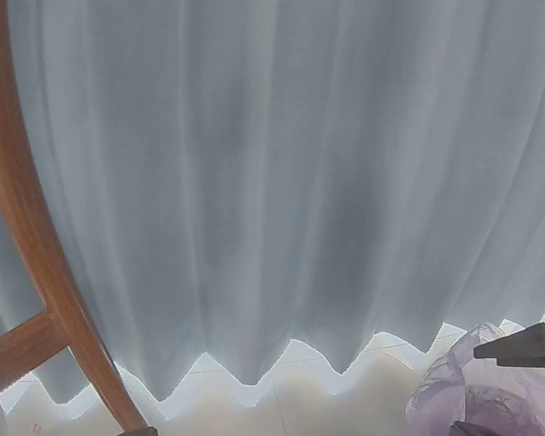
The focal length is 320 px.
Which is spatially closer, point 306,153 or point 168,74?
point 168,74

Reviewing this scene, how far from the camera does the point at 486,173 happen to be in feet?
1.523

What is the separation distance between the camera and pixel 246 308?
17.57 inches

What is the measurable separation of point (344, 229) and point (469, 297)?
0.425 metres

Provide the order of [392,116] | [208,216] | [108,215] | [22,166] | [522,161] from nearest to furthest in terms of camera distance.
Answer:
[22,166]
[108,215]
[392,116]
[208,216]
[522,161]

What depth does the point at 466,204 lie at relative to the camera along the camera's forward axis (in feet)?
1.635

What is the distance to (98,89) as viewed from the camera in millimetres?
282

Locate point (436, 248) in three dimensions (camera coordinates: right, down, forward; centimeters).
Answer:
(31.3, 5.0, 55.3)

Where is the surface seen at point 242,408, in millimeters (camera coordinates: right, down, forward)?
(-61, 352, 518)

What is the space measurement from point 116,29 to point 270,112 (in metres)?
0.178

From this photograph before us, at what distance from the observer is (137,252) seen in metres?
0.384

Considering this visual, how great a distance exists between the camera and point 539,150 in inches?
19.35

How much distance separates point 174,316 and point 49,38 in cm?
41.5

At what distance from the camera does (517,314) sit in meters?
0.681

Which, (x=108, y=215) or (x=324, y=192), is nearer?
(x=108, y=215)

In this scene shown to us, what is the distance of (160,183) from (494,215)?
52.9cm

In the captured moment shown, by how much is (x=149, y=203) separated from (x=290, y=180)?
7.11 inches

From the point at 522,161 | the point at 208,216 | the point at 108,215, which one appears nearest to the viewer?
the point at 108,215

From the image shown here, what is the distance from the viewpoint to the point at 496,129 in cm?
43.6

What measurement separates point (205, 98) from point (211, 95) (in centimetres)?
1.1

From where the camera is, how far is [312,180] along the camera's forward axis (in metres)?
0.477

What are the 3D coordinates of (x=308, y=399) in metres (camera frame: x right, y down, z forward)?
(0.067, 0.350, 0.541)

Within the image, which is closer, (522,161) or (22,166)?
(22,166)
